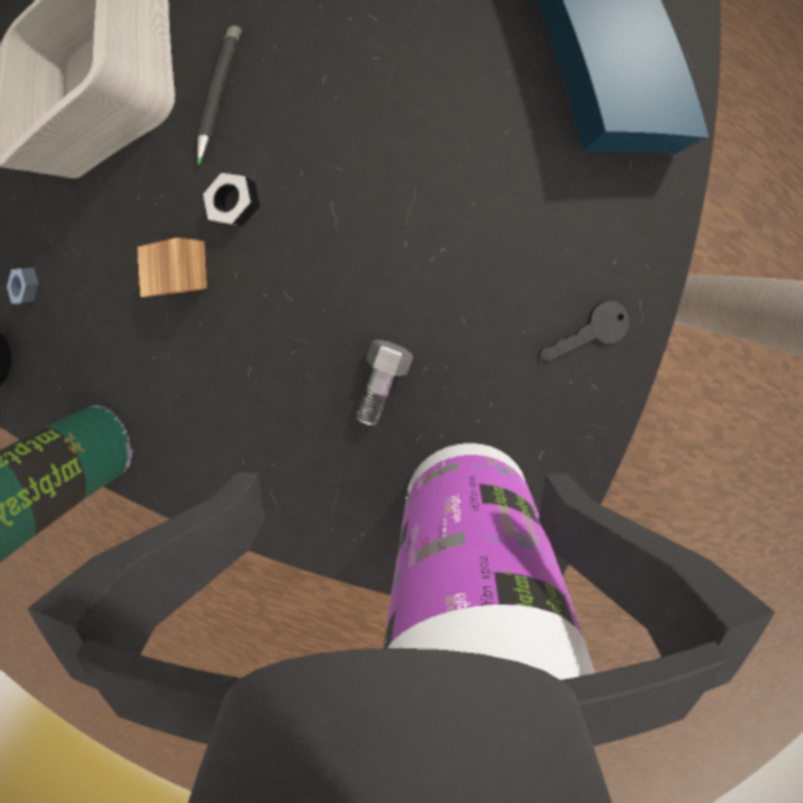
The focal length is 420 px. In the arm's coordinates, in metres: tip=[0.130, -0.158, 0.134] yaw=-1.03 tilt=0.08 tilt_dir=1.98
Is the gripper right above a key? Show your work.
Key: pixel (597, 327)
Spot straight below the gripper: (416, 413)
Gap right in the picture ~ 0.093 m
Gap up in the picture ~ 0.050 m
Picture right, in the arm's axes = (cos(yaw), sin(yaw)) = (cos(-1.03), sin(-1.03)) = (0.515, -0.857)
Picture up, in the arm's axes = (-sin(yaw), cos(yaw)) = (0.857, 0.515)
Move = gap right * picture right + gap up * picture up = 0.093 * (0.515, -0.857) + 0.050 * (0.857, 0.515) = (0.091, -0.054) m
Target = tip + move = (0.130, -0.158) + (0.091, -0.054) = (0.221, -0.212) m
Length of the move = sqrt(0.091**2 + (-0.054)**2) = 0.106 m
Lined up (within 0.02 m)? 0.106 >= 0.02, so no
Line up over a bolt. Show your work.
Bolt: pixel (382, 377)
Spot straight below the gripper: (416, 413)
Gap right in the picture ~ -0.017 m
Gap up in the picture ~ 0.022 m
Picture right, in the arm's axes = (cos(yaw), sin(yaw)) = (cos(-1.03), sin(-1.03)) = (0.515, -0.857)
Picture up, in the arm's axes = (-sin(yaw), cos(yaw)) = (0.857, 0.515)
Move = gap right * picture right + gap up * picture up = -0.017 * (0.515, -0.857) + 0.022 * (0.857, 0.515) = (0.010, 0.026) m
Target = tip + move = (0.130, -0.158) + (0.010, 0.026) = (0.140, -0.132) m
Length of the move = sqrt(0.010**2 + 0.026**2) = 0.028 m
Lined up before the move (within 0.02 m)? 0.028 >= 0.02, so no
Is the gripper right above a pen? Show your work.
Pen: pixel (217, 89)
Spot straight below the gripper: (416, 413)
Gap right in the picture ~ -0.113 m
Gap up in the picture ~ 0.188 m
Picture right, in the arm's axes = (cos(yaw), sin(yaw)) = (cos(-1.03), sin(-1.03)) = (0.515, -0.857)
Picture up, in the arm's axes = (-sin(yaw), cos(yaw)) = (0.857, 0.515)
Move = gap right * picture right + gap up * picture up = -0.113 * (0.515, -0.857) + 0.188 * (0.857, 0.515) = (0.103, 0.194) m
Target = tip + move = (0.130, -0.158) + (0.103, 0.194) = (0.233, 0.036) m
Length of the move = sqrt(0.103**2 + 0.194**2) = 0.220 m
Lined up (within 0.02 m)? 0.220 >= 0.02, so no
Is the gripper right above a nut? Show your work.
Nut: pixel (221, 194)
Spot straight below the gripper: (416, 413)
Gap right in the picture ~ -0.106 m
Gap up in the picture ~ 0.121 m
Picture right, in the arm's axes = (cos(yaw), sin(yaw)) = (cos(-1.03), sin(-1.03)) = (0.515, -0.857)
Picture up, in the arm's axes = (-sin(yaw), cos(yaw)) = (0.857, 0.515)
Move = gap right * picture right + gap up * picture up = -0.106 * (0.515, -0.857) + 0.121 * (0.857, 0.515) = (0.049, 0.153) m
Target = tip + move = (0.130, -0.158) + (0.049, 0.153) = (0.179, -0.005) m
Length of the move = sqrt(0.049**2 + 0.153**2) = 0.161 m
Lined up (within 0.02 m)? 0.161 >= 0.02, so no
